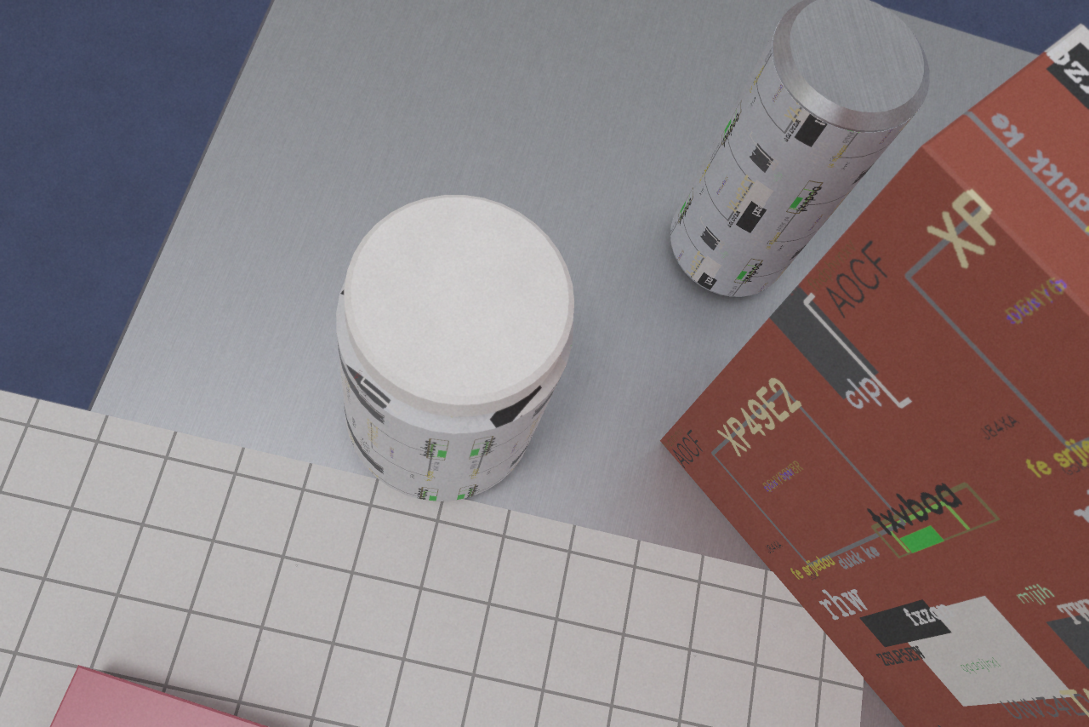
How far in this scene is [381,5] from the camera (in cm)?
46.9

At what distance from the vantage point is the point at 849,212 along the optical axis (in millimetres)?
467

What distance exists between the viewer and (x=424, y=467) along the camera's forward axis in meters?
0.342

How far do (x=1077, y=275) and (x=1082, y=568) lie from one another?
0.085m

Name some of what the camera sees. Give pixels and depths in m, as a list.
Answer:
- can (798, 141): 0.335 m

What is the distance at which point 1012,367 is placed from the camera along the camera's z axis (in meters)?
0.230

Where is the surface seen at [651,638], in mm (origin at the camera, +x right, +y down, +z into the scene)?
(40, 103, 384)

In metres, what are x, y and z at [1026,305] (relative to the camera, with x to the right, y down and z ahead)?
(0.102, -0.012, 0.216)

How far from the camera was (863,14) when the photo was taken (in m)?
0.333

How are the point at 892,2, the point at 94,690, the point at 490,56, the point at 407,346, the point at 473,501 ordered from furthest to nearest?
the point at 892,2
the point at 490,56
the point at 473,501
the point at 94,690
the point at 407,346

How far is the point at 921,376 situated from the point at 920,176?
0.060m

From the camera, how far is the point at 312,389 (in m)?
0.400

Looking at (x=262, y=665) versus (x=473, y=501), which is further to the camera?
(x=473, y=501)

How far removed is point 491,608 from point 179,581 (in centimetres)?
11.2

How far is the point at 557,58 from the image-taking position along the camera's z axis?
1.552 ft

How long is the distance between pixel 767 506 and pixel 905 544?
0.217ft

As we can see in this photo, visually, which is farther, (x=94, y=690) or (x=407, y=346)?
(x=94, y=690)

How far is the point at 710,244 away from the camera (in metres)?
0.410
